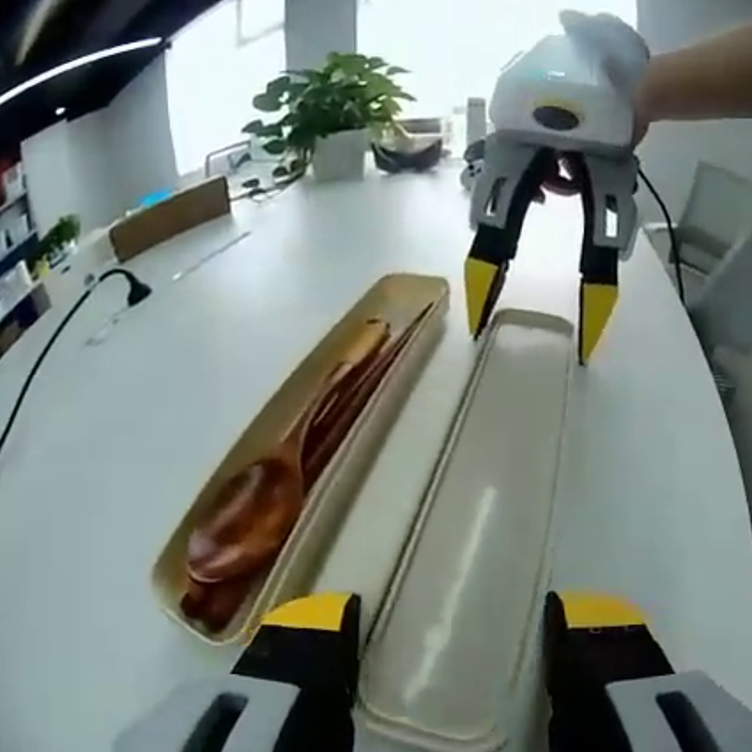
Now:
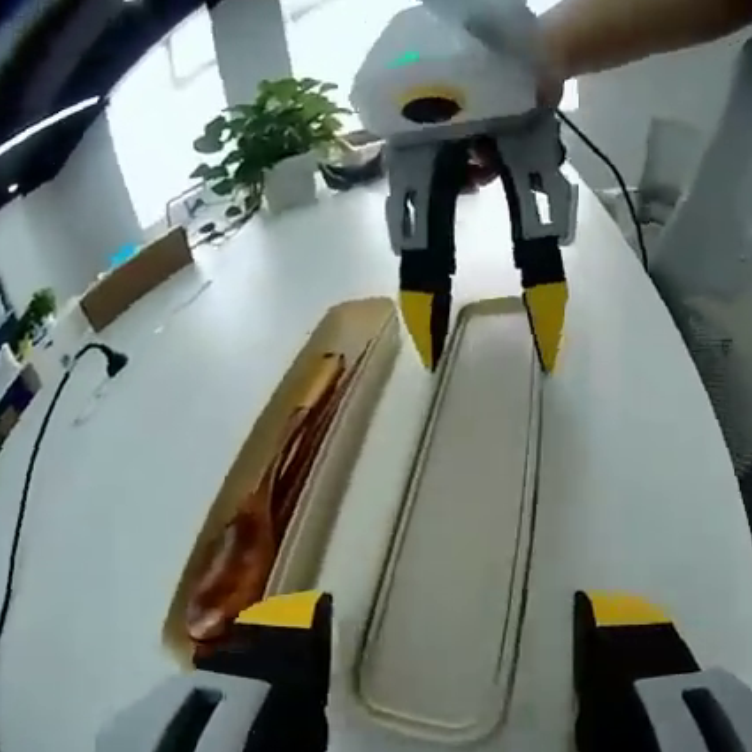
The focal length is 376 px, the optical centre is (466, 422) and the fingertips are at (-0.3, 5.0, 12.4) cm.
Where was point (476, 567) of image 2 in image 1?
[499, 563]
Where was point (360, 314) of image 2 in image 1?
[408, 289]
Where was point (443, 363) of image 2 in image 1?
[477, 357]
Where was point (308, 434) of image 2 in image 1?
[345, 394]
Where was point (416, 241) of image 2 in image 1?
[496, 220]
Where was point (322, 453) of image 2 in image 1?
[365, 414]
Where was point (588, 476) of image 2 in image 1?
[612, 484]
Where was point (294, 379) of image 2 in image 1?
[336, 339]
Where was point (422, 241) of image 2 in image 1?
[501, 221]
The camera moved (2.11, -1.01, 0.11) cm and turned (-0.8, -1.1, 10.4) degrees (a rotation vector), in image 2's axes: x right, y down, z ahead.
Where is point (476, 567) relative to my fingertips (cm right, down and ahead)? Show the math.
Match in image 1: (499, 563)
Lens distortion: small
With the camera's turn undone = (499, 563) rotated by (0.8, 1.1, -10.4) degrees = (530, 549)
Shift in x = 530 - 476 = 54 px
Pixels from centre = 530 - 466 = 64 px
Depth = (focal length · move right - pixels from centre · move ahead) / shift = (376 · 2.11 - 64 · 0.11) / 54 = (793.36 - 7.04) / 54 = 786.32 / 54 = 14.6 cm
Right of the camera ≈ 0.4 cm
Down from the camera ≈ 5.9 cm
From the fingertips = (right, down, depth) - fingertips = (0.4, 5.9, 14.6) - (-0.3, 5.0, 12.4) = (0.7, 0.9, 2.2) cm
Between the fingers? no
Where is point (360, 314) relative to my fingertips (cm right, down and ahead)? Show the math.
Match in image 1: (408, 289)
Lens distortion: small
With the camera's turn undone = (408, 289) rotated by (0.8, 1.1, -10.4) degrees = (392, 296)
Shift in x = 392 - 360 = 32 px
Pixels from centre = 392 - 466 = -74 px
Depth = (focal length · move right - pixels from centre · move ahead) / shift = (376 · 2.11 - (-74) · 0.11) / 32 = (793.36 - (-8.14)) / 32 = 801.5 / 32 = 25.0 cm
Right of the camera ≈ -7.5 cm
Down from the camera ≈ -7.7 cm
From the fingertips = (right, down, depth) - fingertips = (-7.5, -7.7, 25.0) - (-0.3, 5.0, 12.4) = (-7.2, -12.7, 12.6) cm
Between the fingers? no
